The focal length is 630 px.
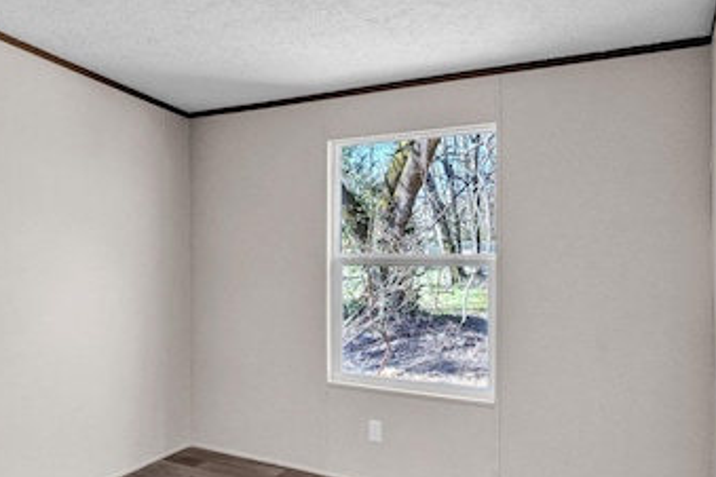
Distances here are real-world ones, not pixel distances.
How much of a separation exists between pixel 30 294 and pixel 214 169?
1662 mm

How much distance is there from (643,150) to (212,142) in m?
2.57

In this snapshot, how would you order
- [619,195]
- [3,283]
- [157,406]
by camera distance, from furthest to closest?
[157,406] → [619,195] → [3,283]

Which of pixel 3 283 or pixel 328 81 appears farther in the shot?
pixel 328 81

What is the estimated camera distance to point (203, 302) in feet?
14.1

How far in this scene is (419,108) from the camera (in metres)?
3.80

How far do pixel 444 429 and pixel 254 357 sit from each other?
4.27 ft

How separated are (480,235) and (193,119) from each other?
7.04 ft

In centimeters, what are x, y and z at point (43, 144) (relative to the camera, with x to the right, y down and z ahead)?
(-167, -50, 309)

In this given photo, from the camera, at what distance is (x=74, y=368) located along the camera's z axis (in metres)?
3.29

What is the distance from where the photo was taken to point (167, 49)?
311 cm

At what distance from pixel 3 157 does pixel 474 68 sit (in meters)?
2.53

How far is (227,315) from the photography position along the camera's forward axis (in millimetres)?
4235

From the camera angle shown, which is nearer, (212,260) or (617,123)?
(617,123)

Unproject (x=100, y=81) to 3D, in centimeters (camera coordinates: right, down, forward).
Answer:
(-153, -93, 352)

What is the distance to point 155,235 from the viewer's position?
402cm

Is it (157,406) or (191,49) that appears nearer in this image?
(191,49)

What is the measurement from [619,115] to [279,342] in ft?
7.55

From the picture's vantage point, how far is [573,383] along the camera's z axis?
11.3ft

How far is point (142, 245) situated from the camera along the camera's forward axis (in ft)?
12.8

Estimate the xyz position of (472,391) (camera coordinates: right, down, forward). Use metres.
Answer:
(0.61, 0.87, 3.69)

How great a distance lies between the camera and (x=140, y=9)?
263 cm

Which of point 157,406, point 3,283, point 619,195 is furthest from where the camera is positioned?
point 157,406
